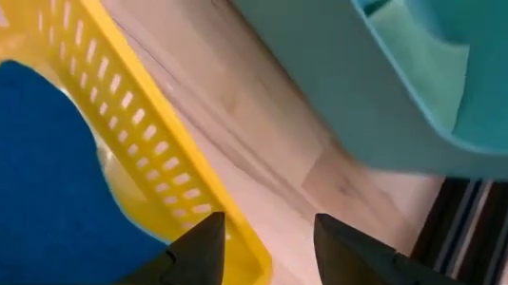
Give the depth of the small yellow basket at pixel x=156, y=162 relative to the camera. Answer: 13.0 centimeters.
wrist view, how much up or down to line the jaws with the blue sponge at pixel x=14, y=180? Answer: Up 0.9 centimeters.
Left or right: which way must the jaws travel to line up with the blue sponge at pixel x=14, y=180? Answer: Left.
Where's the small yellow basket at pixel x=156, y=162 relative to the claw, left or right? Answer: Left.
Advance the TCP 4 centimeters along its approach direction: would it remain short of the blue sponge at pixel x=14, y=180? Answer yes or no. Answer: No.
